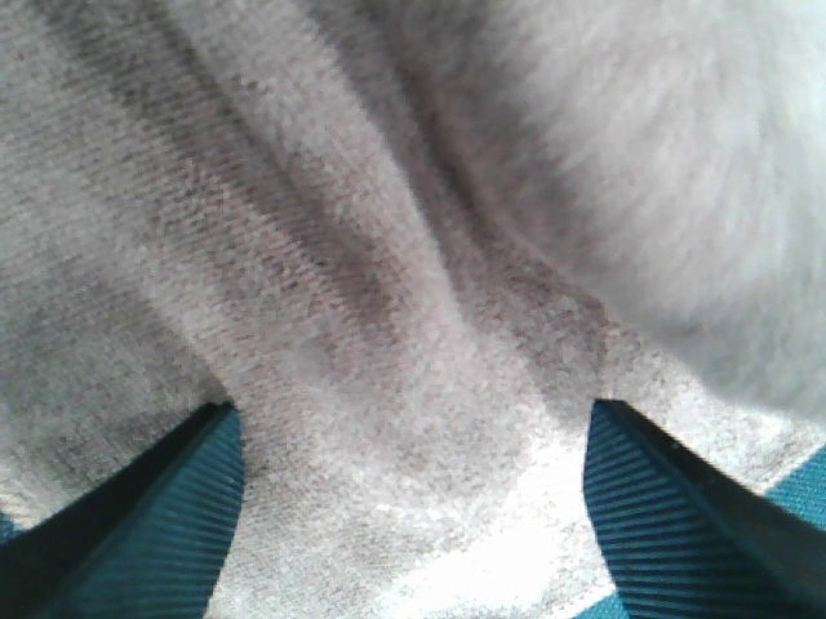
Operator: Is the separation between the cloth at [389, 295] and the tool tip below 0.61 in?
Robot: No.
